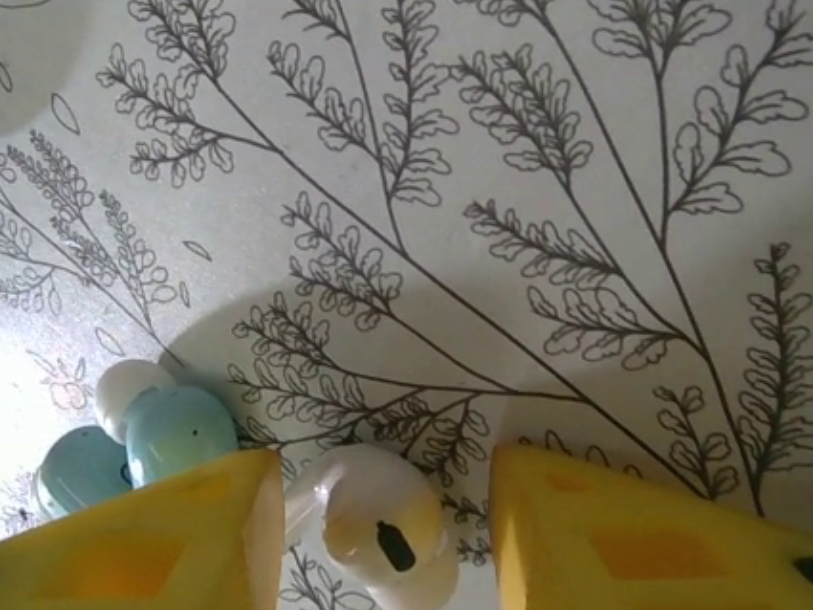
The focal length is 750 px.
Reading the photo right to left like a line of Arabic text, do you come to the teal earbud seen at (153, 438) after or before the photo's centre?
after
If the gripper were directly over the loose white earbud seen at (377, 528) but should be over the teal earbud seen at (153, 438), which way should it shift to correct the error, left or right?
left
